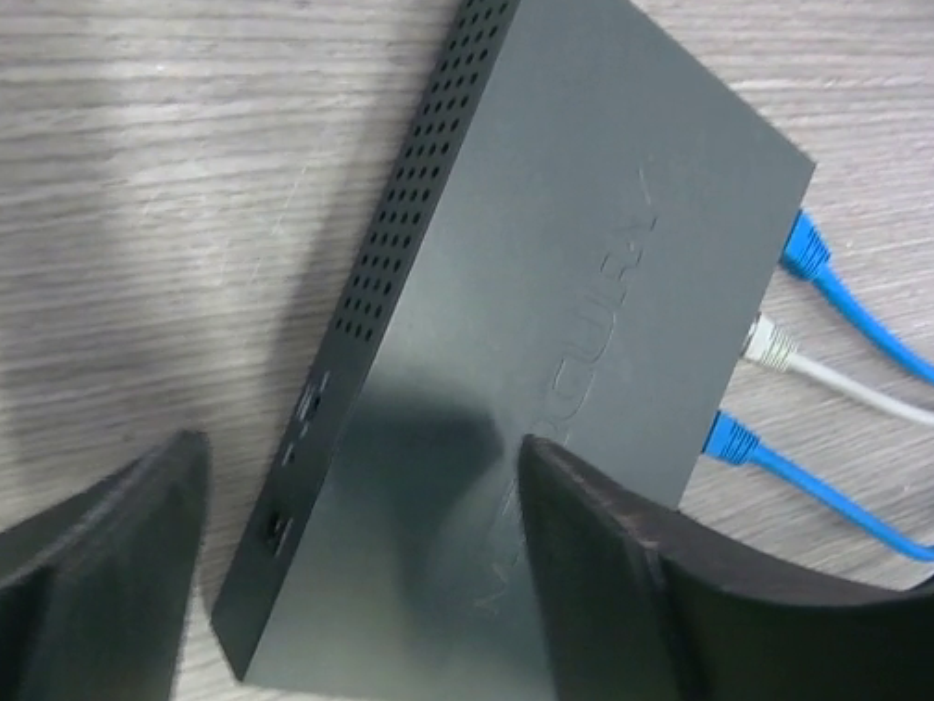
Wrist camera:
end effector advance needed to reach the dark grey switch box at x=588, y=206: 1.7 in
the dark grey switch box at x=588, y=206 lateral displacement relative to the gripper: right 1.9 in
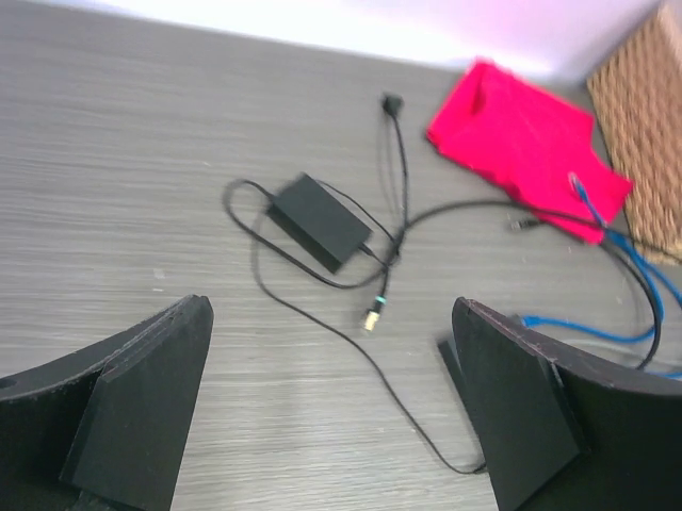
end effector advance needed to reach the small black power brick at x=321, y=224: 9.3 in
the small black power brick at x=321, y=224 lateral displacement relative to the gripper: left 0.7 in
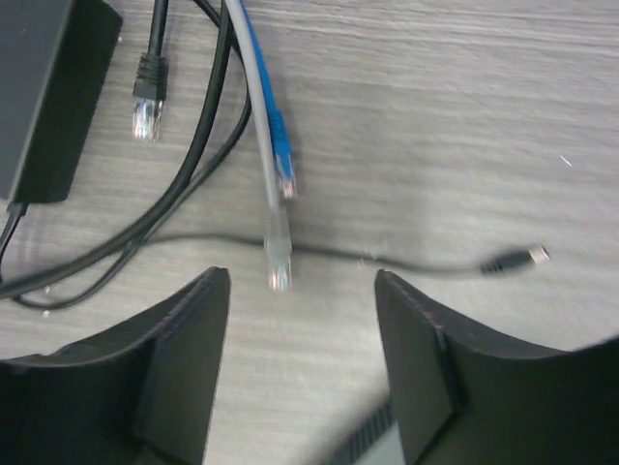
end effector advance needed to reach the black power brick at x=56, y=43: 3.8 in
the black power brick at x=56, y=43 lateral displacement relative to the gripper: left 4.4 in
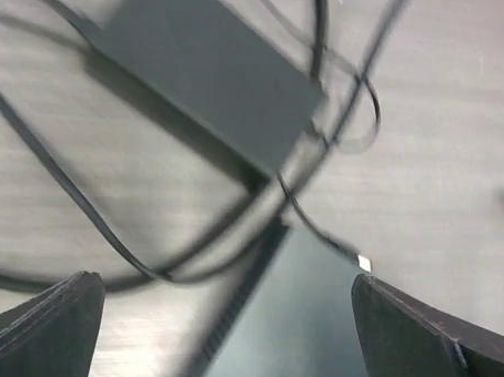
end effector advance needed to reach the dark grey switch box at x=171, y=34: 4.2 in
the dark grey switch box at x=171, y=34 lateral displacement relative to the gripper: left 1.0 in
